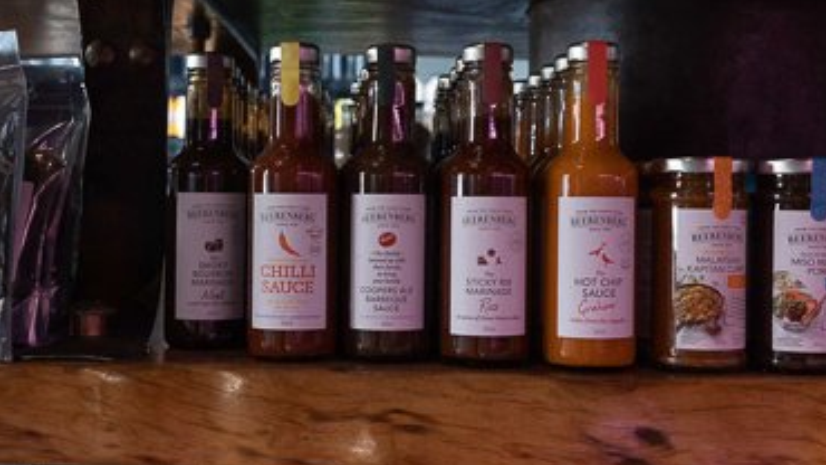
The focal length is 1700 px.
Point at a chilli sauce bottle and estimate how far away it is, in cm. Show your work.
Location: (590, 222)
Opposite edges: (588, 365), (590, 43)
Apparent span = sqrt((590 - 588)^2 + (365 - 43)^2) = 322 px
Actual span: about 21.4 cm
Depth = focal length * actual span / apparent span = 1700 * 21.4 / 322 = 113.0 cm
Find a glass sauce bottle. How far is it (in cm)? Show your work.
Location: (293, 217)
Opposite edges: (289, 358), (298, 43)
Apparent span = sqrt((298 - 289)^2 + (358 - 43)^2) = 315 px
Actual span: about 21.3 cm
Depth = focal length * actual span / apparent span = 1700 * 21.3 / 315 = 115.0 cm
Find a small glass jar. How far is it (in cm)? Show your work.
Location: (699, 262)
Opposite edges: (697, 159), (699, 367)
Apparent span = sqrt((699 - 697)^2 + (367 - 159)^2) = 208 px
Actual span: about 14.0 cm
Depth = focal length * actual span / apparent span = 1700 * 14.0 / 208 = 114.4 cm
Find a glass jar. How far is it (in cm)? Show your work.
Location: (800, 267)
Opposite edges: (798, 372), (802, 159)
Apparent span = sqrt((802 - 798)^2 + (372 - 159)^2) = 213 px
Actual span: about 14.3 cm
Depth = focal length * actual span / apparent span = 1700 * 14.3 / 213 = 114.1 cm
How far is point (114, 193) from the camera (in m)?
1.191
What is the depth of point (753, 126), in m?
1.354
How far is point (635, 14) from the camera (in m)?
1.367
